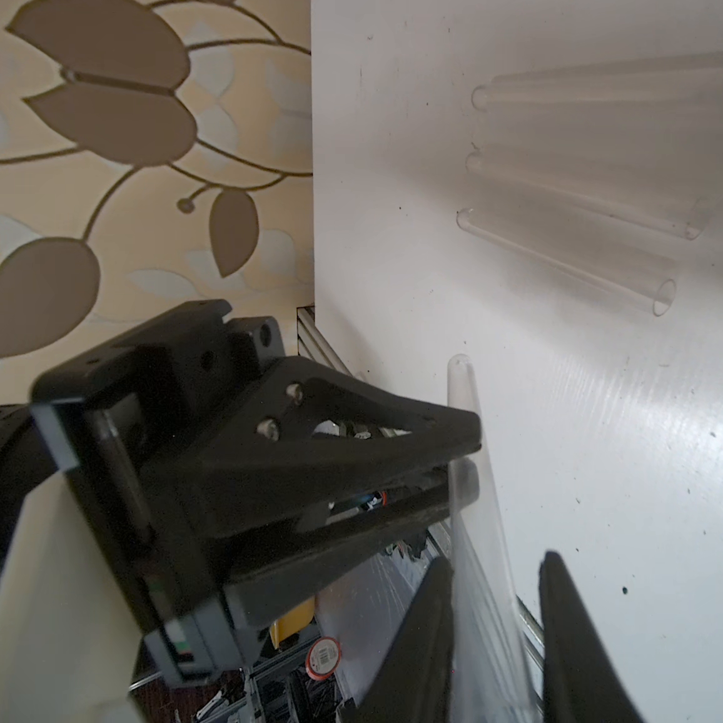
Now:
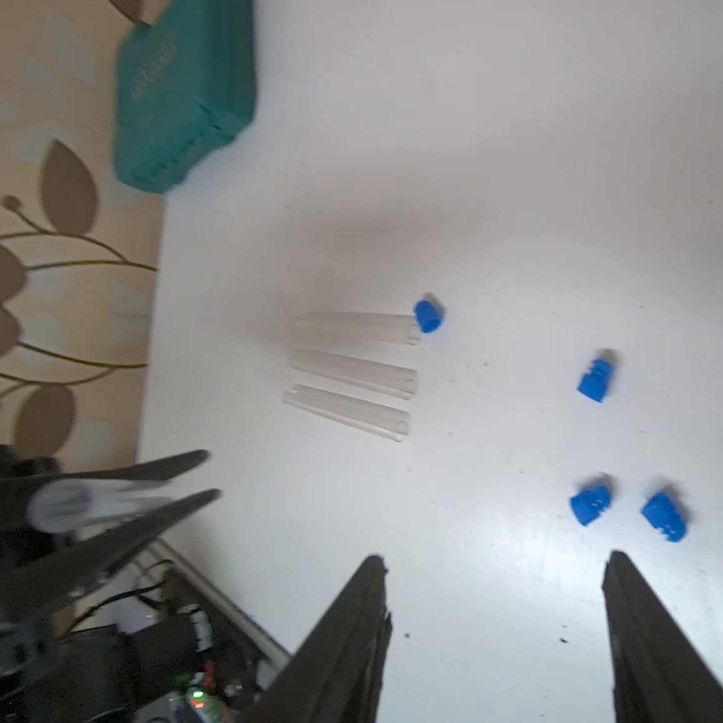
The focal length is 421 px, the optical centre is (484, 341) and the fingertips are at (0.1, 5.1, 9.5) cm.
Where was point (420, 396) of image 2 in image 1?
[718, 229]
